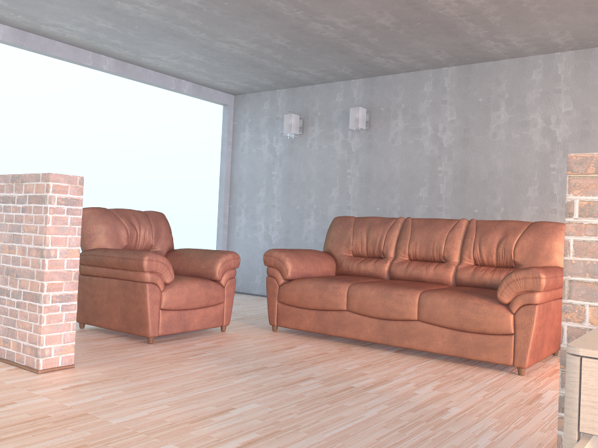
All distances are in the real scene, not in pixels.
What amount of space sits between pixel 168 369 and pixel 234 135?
177 inches

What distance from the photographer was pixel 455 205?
558 cm

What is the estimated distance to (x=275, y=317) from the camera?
462cm

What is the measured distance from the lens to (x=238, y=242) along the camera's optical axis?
7.25 m

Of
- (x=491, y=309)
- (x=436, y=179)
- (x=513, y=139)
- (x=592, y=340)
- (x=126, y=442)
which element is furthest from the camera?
(x=436, y=179)

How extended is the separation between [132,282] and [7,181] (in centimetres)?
104

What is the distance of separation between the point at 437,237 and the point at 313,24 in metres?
1.97

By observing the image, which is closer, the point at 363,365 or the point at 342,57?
the point at 363,365

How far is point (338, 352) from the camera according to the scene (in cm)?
398

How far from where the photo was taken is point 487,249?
4.33 m

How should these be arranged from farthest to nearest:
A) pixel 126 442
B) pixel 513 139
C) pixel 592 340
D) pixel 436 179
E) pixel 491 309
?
pixel 436 179
pixel 513 139
pixel 491 309
pixel 126 442
pixel 592 340

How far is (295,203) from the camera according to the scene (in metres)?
6.74

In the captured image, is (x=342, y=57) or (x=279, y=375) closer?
(x=279, y=375)

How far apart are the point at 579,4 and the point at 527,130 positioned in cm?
138

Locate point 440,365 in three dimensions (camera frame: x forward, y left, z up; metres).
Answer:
(3.68, -0.89, -0.89)

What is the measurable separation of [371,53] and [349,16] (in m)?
0.94

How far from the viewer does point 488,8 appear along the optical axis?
13.6 feet

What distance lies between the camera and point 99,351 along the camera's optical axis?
146 inches

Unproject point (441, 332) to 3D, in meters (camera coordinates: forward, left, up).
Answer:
(3.78, -0.93, -0.71)

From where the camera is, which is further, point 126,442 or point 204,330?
point 204,330

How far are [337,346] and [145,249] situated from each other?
174 centimetres

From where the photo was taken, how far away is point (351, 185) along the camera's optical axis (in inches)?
248

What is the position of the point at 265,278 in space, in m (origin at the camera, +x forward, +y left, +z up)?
(6.98, 0.40, -0.64)
